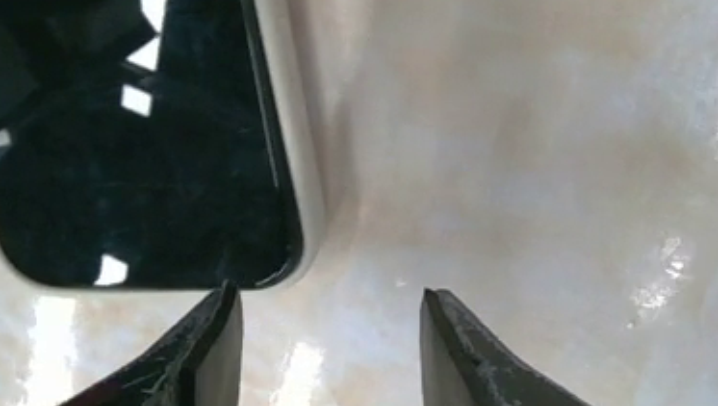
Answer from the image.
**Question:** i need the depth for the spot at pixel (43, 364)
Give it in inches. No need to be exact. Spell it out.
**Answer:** Eight inches

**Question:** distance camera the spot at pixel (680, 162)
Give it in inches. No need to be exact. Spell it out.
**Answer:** Six inches

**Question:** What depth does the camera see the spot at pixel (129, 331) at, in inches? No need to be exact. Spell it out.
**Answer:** Eight inches

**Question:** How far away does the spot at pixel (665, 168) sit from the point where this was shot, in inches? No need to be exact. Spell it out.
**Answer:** Six inches

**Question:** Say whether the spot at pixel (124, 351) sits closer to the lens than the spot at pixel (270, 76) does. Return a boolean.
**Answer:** False

